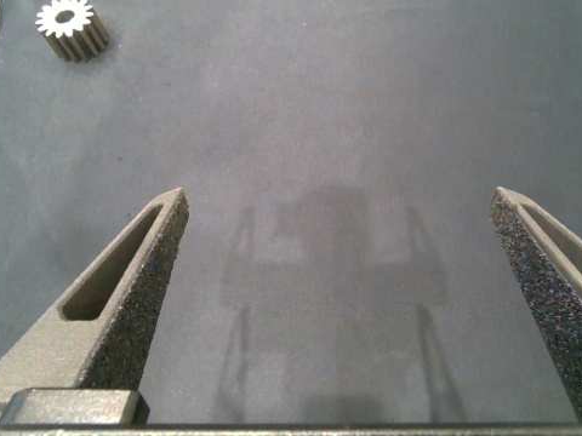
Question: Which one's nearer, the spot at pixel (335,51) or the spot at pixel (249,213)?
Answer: the spot at pixel (249,213)

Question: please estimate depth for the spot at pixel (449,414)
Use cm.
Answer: 20.5 cm

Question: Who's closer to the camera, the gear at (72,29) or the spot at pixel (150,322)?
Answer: the spot at pixel (150,322)

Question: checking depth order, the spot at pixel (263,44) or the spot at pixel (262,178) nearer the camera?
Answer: the spot at pixel (262,178)

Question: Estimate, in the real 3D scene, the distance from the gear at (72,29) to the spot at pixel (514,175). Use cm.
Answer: 33.6 cm

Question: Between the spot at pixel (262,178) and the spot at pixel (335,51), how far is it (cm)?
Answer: 12.6 cm

